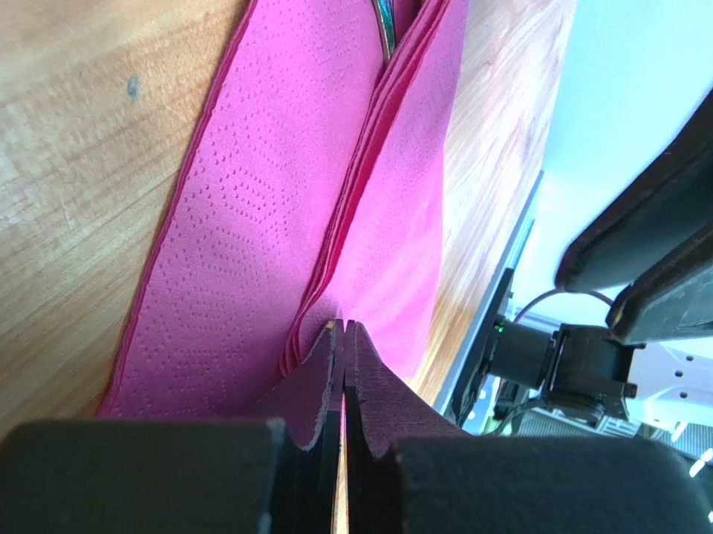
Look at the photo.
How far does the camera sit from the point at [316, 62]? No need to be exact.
About 0.10 metres
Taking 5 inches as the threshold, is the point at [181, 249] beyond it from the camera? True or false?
False
